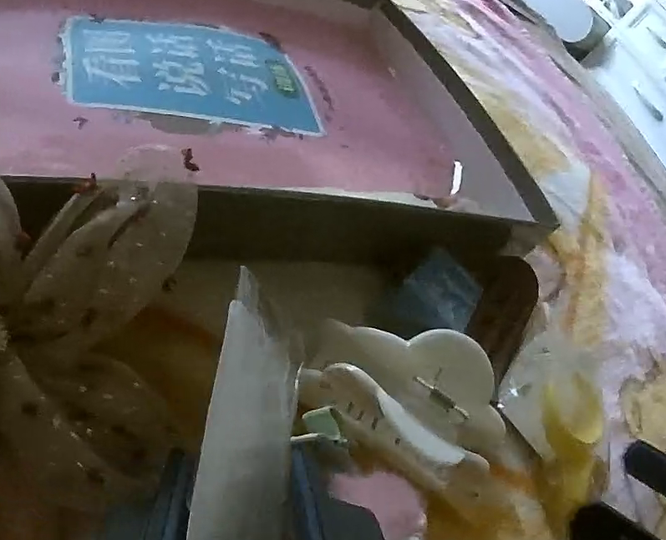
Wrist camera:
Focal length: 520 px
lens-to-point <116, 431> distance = 10.7cm
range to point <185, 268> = 16.1cm
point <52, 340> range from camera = 10.3cm
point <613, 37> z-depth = 145.9cm
